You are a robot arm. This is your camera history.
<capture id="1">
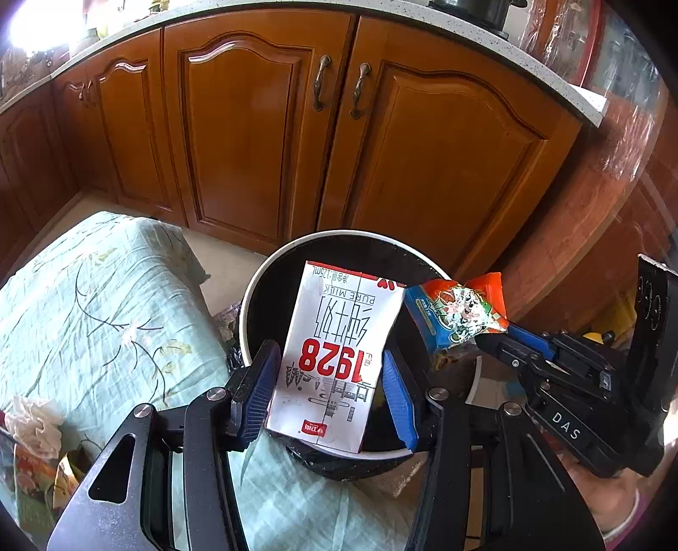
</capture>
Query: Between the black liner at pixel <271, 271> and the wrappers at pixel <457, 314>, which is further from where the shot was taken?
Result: The black liner is deeper.
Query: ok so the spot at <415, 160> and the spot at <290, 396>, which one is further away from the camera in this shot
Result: The farther one is the spot at <415, 160>.
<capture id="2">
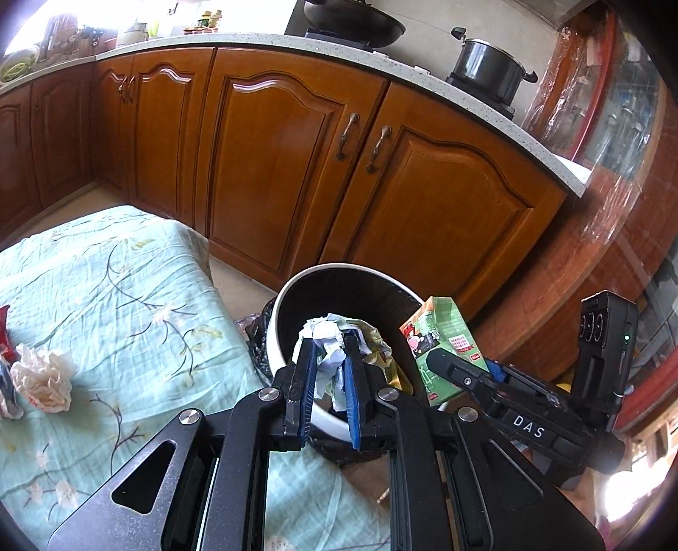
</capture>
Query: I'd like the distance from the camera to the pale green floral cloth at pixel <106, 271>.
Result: Approximately 8.7 in.
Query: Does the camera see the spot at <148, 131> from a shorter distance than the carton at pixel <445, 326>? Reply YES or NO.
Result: NO
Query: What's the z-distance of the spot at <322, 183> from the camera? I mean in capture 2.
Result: Around 22.9 in.
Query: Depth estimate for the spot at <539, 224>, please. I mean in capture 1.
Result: About 18.5 in.
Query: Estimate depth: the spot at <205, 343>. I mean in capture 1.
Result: The camera is 7.4 in from the spot at <205, 343>.
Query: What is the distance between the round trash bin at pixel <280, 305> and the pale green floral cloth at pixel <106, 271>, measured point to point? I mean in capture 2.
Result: Approximately 8.4 in.
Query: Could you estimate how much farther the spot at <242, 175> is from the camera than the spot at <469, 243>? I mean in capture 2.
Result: Roughly 4.4 in.
